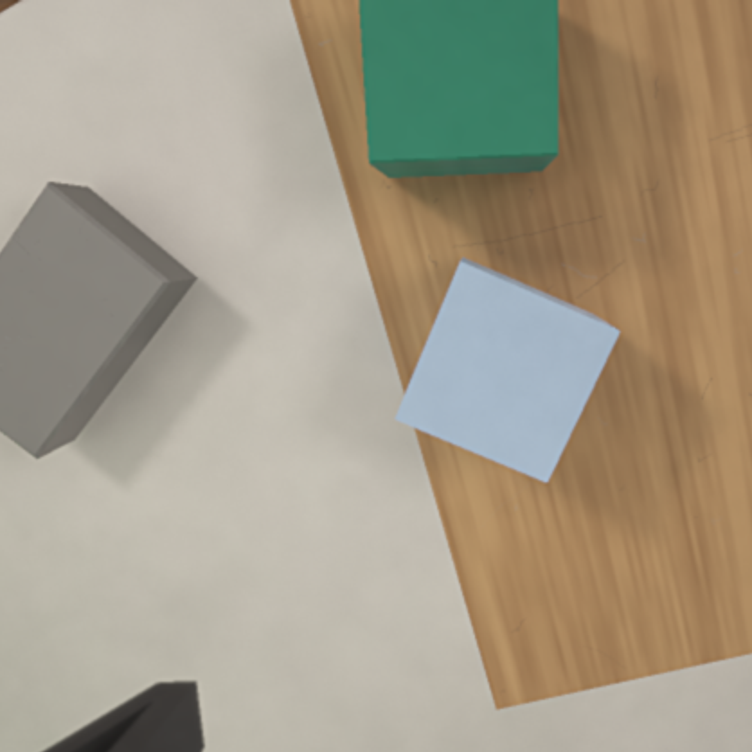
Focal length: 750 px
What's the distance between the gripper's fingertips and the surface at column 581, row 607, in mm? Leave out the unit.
209
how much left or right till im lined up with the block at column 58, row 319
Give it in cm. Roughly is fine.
left: 14
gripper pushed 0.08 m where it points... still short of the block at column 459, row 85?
Yes.
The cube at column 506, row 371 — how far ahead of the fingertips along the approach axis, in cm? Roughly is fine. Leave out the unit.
14
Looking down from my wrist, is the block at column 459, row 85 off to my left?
Yes.
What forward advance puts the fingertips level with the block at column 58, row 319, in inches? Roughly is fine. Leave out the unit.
6
